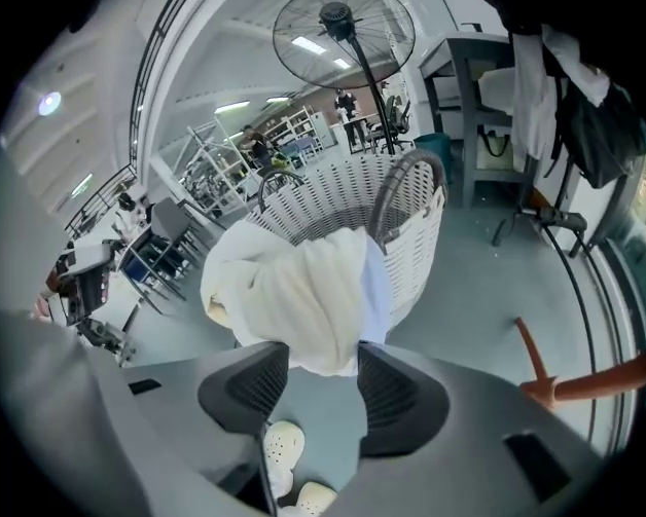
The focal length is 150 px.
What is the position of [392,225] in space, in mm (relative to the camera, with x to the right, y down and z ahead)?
(197, -94, 415)

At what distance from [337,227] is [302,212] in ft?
0.398

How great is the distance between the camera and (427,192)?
0.243m

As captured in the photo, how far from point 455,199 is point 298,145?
4779mm

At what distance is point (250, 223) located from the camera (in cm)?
33.8

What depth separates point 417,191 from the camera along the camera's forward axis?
273 mm

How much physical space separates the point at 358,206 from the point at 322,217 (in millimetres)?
112

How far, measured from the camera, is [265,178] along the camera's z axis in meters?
0.359

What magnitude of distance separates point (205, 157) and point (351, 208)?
122.44 inches

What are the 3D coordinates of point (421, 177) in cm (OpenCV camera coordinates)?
(18.1, -15.1, 24.1)

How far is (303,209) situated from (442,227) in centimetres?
64.0

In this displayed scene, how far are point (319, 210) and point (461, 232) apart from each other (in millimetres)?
637

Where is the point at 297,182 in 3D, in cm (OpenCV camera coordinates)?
(-6.7, -20.3, 38.9)

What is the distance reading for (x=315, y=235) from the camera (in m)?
0.478

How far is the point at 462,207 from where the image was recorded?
24.97 inches

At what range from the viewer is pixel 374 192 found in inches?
15.40

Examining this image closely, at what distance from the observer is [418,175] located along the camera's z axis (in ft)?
0.808

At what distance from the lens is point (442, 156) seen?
657 millimetres
